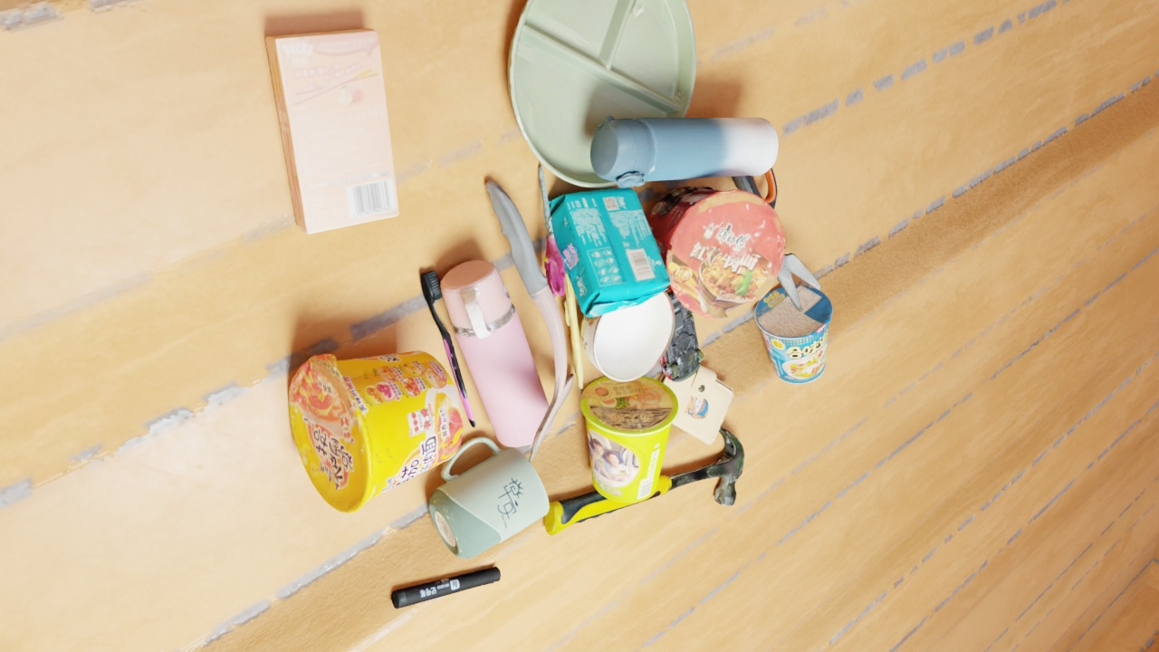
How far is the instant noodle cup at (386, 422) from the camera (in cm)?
74.9
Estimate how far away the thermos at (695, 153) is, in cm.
85.7
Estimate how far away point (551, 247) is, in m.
0.824
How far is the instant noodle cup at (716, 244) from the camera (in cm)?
90.9
